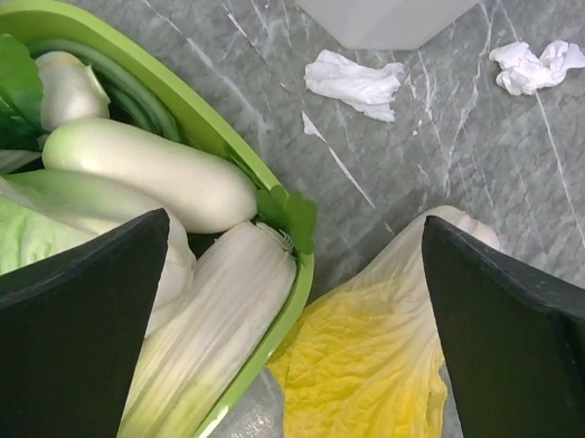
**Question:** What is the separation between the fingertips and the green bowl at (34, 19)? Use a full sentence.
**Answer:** The distance from the fingertips to the green bowl is 24.3 cm.

